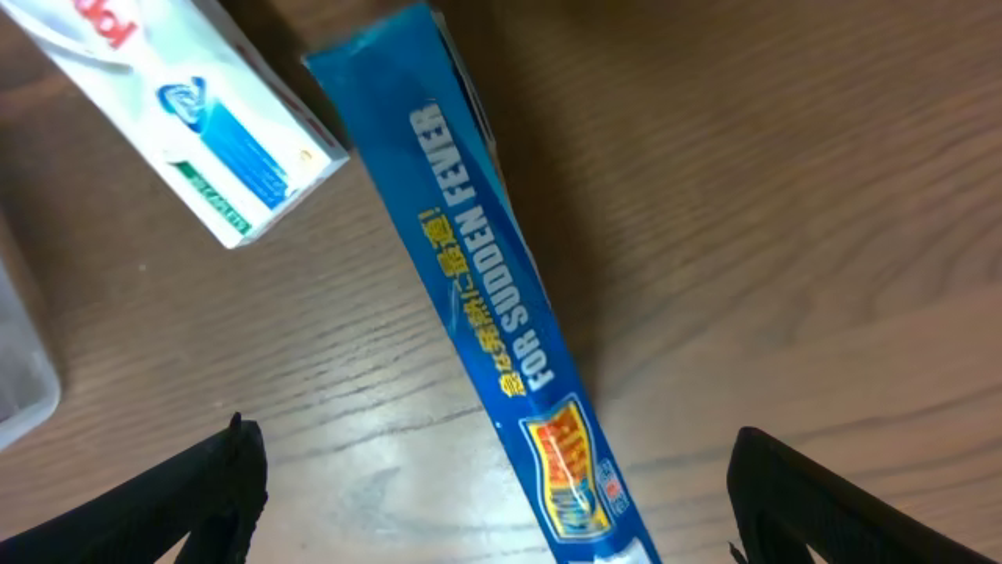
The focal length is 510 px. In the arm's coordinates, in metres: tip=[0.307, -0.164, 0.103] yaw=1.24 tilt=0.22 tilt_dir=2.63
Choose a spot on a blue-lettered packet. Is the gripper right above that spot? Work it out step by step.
Blue-lettered packet: at (575, 498)
Going straight down, the gripper lands at: (493, 432)
Gap right in the picture ≈ 0.018 m
Gap up in the picture ≈ -0.015 m
Picture right, in the arm's axes = (cos(yaw), sin(yaw)) = (cos(1.24), sin(1.24)) = (0.325, 0.946)
Picture up, in the arm's axes = (-sin(yaw), cos(yaw)) = (-0.946, 0.325)
Move = gap right * picture right + gap up * picture up = 0.018 * (0.325, 0.946) + (-0.015) * (-0.946, 0.325) = (0.020, 0.012) m
Goal = tip + move = (0.307, -0.164) + (0.020, 0.012) = (0.327, -0.152) m
Length of the move = sqrt(0.020^2 + 0.012^2) = 0.023 m
Lined up (within 0.02 m)? 0.023 >= 0.02, so no
